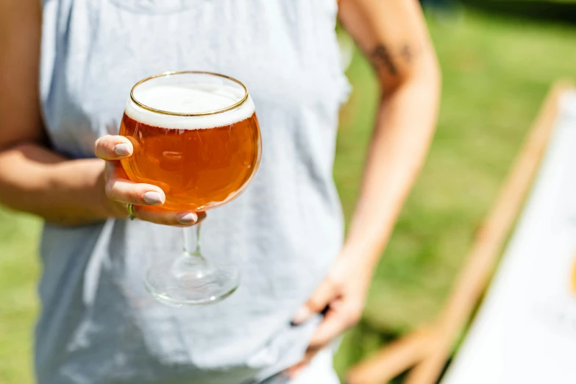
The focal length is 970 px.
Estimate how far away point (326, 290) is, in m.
0.80
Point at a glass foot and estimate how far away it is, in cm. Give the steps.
Position in the image: (190, 282)
Opposite edges: (145, 282), (239, 281)
Size in pixels = √((239 - 145)² + (282 - 281)²) = 94 px
Real size ≈ 7.1 cm
Depth = focal length × real size / size in pixels = 970 × 7.1 / 94 = 73.3 cm
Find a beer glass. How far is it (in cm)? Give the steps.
Position in the image: (193, 166)
Opposite edges: (190, 71), (193, 303)
Size in pixels = √((193 - 190)² + (303 - 71)²) = 232 px
Real size ≈ 15.6 cm
Depth = focal length × real size / size in pixels = 970 × 15.6 / 232 = 65.2 cm
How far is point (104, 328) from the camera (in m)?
0.77
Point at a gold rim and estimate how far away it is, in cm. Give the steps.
Position in the image: (187, 72)
Opposite edges: (130, 93), (246, 94)
Size in pixels = √((246 - 130)² + (94 - 93)²) = 116 px
Real size ≈ 7.7 cm
Depth = focal length × real size / size in pixels = 970 × 7.7 / 116 = 64.4 cm
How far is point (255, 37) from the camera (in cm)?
73.8
